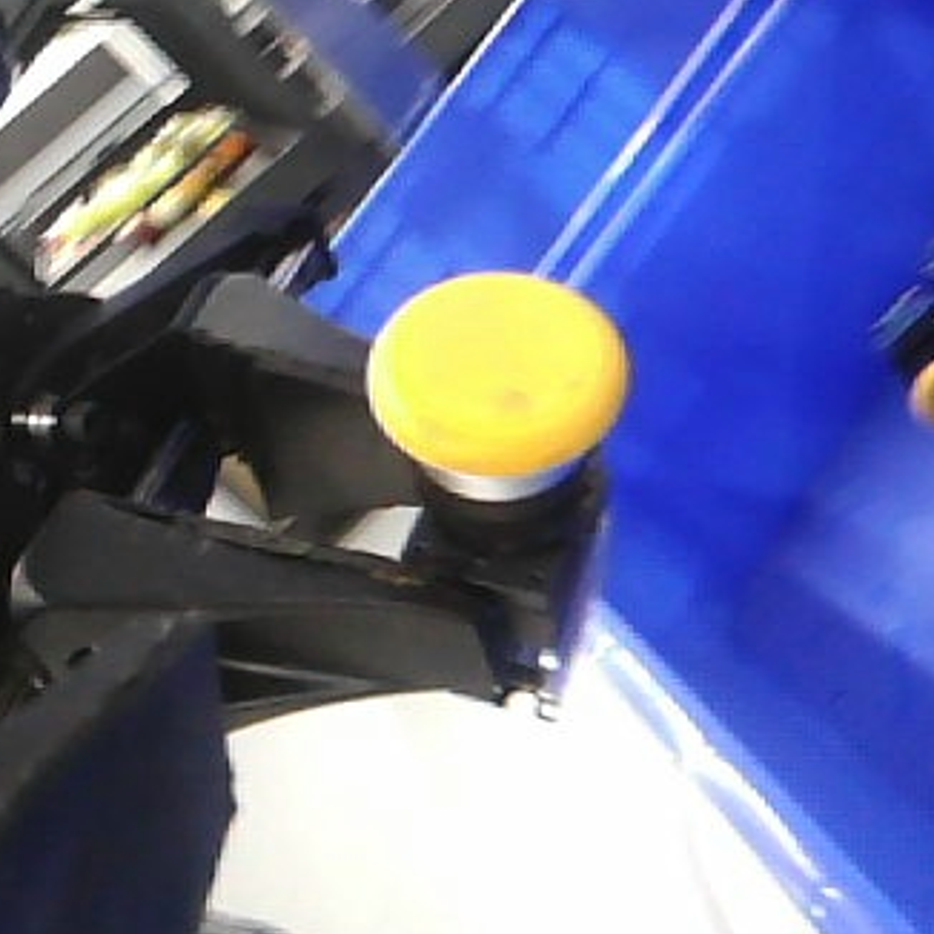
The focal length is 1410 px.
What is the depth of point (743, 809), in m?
0.34
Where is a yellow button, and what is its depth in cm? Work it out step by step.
Position in the image: (499, 371)
Endpoints: (368, 375), (628, 375)
Span in the image = 628 - 368 = 260 px
Physical span ≈ 3.9 cm
Distance from the camera = focal length × physical span / span in the image = 1410 × 3.9 / 260 = 21.1 cm
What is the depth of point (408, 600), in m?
0.22
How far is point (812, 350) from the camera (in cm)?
65.9
